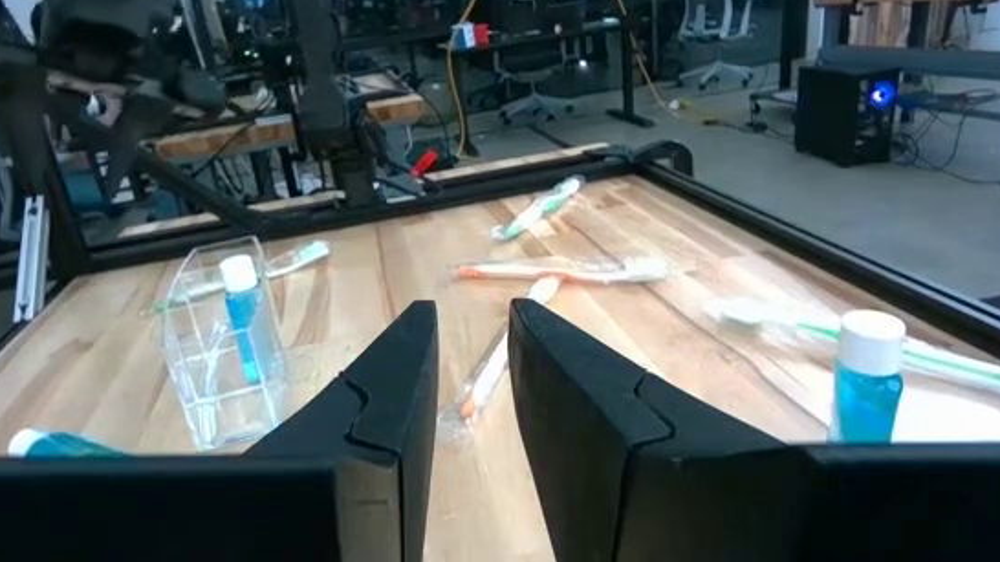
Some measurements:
Q: Which edge of the image, left or right, is the gripper closer to than the bottle at 867,379 is?
A: Left
Q: In a left-right flipped copy of this image, is the bottle at 867,379 to the left or right of the gripper?
A: Left
Q: Turning the camera which way, left or right, would fail to move the toothbrush at 753,313 toward the centre of the frame?
A: Left
Q: Trimming one side off the image so that the toothbrush at 753,313 is cut out, which side goes, the right or left?
A: Right
